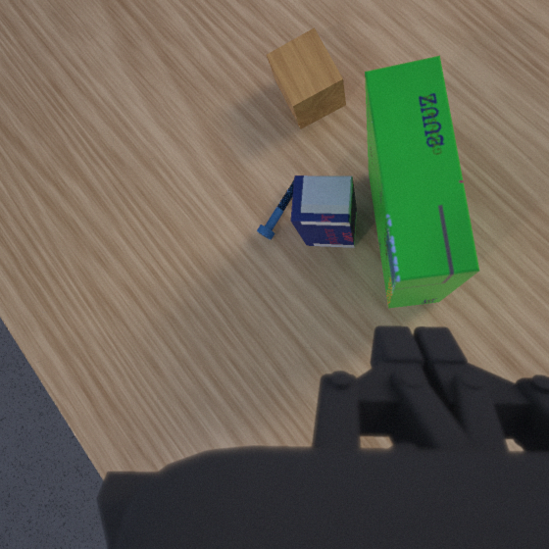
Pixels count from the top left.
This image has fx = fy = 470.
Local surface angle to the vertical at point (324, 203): 90 deg
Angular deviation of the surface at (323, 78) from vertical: 90 deg
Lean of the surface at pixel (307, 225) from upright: 1 deg
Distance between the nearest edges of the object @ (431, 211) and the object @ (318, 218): 1.1cm
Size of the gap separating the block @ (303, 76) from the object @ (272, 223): 3.8cm
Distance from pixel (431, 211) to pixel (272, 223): 14.1cm
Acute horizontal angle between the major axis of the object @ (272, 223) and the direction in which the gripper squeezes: 58 deg
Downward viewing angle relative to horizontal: 75 deg
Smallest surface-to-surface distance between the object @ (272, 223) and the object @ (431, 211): 4.4cm
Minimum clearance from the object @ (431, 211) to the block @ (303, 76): 5.0cm
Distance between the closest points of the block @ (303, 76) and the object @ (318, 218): 5.7cm
